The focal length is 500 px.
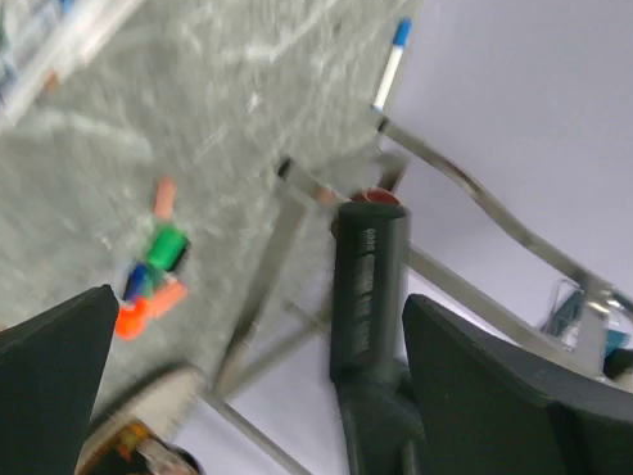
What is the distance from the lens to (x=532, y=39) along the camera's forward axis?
590mm

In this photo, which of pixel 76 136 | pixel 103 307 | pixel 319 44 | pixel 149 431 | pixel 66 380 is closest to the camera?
pixel 66 380

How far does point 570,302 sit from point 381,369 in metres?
0.519

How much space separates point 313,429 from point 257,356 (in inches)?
7.27

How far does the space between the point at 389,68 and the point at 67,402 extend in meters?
0.573

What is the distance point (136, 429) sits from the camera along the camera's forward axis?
558 mm

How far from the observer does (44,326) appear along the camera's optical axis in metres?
0.104

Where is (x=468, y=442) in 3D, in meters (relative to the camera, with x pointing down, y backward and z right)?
(0.040, -0.099, 0.029)

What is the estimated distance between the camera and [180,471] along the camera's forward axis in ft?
1.767

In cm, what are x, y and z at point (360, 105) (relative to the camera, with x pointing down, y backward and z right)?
(-16.1, -62.2, 5.3)

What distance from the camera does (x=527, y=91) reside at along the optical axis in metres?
0.640

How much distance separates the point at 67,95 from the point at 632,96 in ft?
1.856

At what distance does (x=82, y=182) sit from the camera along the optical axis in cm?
28.9

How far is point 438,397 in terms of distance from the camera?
4.61 inches

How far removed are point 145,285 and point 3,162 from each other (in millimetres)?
195

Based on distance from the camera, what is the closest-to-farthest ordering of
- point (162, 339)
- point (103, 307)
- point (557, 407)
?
point (557, 407) < point (103, 307) < point (162, 339)

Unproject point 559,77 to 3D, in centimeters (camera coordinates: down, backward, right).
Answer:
(-18.4, -60.0, 27.9)

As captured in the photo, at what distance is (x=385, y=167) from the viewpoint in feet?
2.363

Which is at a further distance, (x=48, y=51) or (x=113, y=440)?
(x=113, y=440)

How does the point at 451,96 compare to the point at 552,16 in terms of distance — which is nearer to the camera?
the point at 552,16

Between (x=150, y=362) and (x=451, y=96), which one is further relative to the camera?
(x=451, y=96)

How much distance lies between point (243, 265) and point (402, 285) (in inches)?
17.41

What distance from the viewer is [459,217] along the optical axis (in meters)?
0.881
